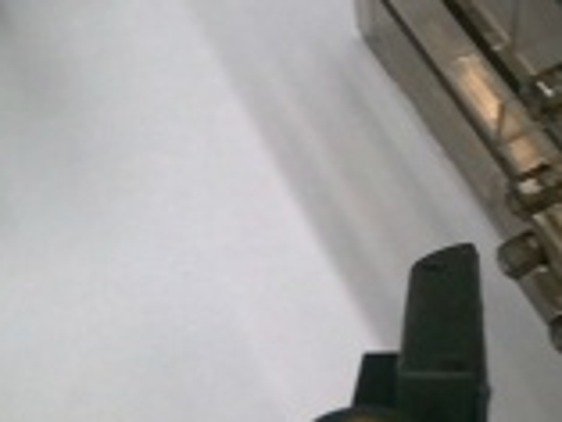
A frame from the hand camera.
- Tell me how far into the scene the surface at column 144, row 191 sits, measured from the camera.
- 255 mm
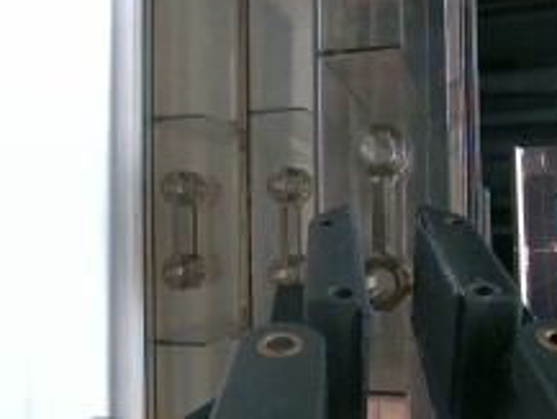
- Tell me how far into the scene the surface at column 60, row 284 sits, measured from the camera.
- 152 mm
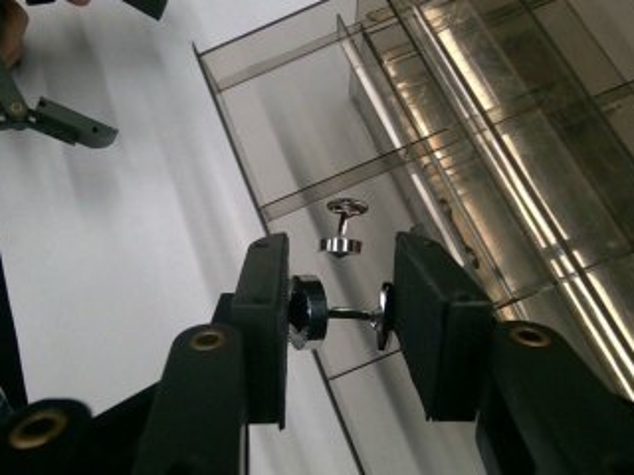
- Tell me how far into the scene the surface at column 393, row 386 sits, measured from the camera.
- 232 mm
